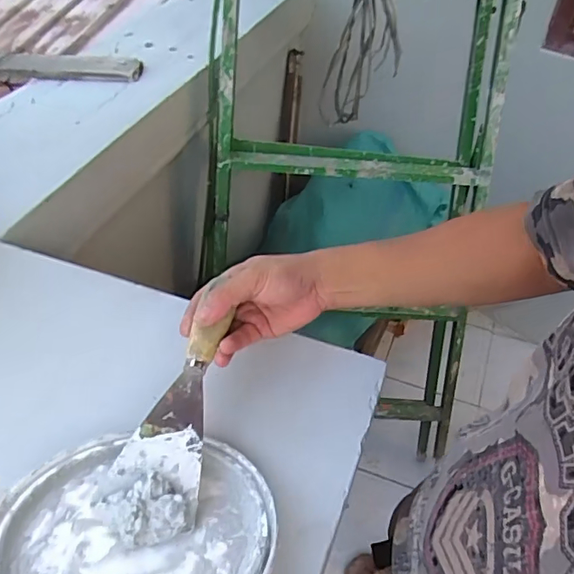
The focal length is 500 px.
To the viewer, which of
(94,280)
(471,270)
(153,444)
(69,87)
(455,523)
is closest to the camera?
(455,523)

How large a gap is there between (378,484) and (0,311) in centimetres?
104.9

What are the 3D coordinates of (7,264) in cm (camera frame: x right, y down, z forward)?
(-28.4, -2.3, 54.6)

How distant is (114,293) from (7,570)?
0.935 ft

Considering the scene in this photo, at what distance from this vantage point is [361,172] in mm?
885

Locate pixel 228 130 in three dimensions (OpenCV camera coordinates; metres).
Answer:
(-0.093, -0.260, 0.855)

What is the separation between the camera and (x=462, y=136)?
3.104 feet

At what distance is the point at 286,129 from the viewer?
145.8 cm

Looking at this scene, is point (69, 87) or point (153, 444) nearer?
point (153, 444)

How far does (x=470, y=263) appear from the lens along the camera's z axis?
1.396 ft

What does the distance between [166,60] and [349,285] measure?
26.04 inches

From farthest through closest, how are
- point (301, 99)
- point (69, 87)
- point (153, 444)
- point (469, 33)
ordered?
point (301, 99) → point (469, 33) → point (69, 87) → point (153, 444)

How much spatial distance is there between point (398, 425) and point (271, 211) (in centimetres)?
66.8

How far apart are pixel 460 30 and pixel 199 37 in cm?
51.6

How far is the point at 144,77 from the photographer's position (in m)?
0.859

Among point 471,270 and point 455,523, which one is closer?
point 455,523

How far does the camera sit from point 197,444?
0.372 meters

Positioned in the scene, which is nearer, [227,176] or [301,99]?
[227,176]

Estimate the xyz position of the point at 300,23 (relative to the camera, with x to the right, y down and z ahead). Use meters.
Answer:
(0.037, -0.637, 1.238)

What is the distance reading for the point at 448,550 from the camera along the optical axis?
11.49 inches

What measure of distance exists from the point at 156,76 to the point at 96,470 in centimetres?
69.6

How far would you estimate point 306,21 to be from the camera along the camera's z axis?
4.070ft

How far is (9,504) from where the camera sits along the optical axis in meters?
0.342
